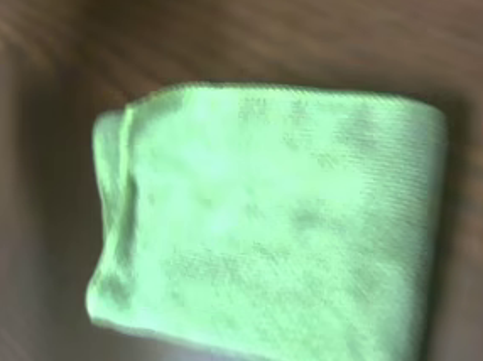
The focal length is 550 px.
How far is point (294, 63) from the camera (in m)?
0.276
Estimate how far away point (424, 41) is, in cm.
24.6
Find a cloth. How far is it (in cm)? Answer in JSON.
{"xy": [269, 183], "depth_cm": 22.4}
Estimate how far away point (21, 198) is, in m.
0.355
